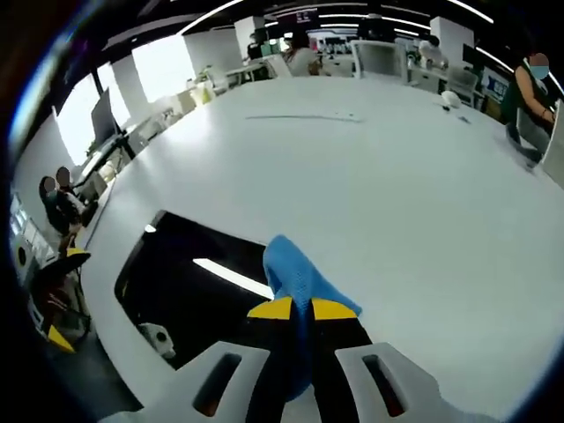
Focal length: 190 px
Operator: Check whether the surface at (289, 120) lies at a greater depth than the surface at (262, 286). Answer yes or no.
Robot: yes
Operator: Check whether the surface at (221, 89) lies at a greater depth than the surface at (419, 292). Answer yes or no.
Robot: yes
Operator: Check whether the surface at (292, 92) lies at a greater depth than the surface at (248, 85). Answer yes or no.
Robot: no
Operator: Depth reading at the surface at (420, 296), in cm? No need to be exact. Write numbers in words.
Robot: thirteen centimetres
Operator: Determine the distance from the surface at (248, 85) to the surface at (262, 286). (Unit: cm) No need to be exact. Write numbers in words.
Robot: one hundred eight centimetres
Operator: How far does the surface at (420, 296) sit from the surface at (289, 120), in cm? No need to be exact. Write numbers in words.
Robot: thirty-nine centimetres
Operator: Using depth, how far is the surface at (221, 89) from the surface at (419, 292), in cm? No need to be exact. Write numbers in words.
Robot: three hundred eighty-one centimetres
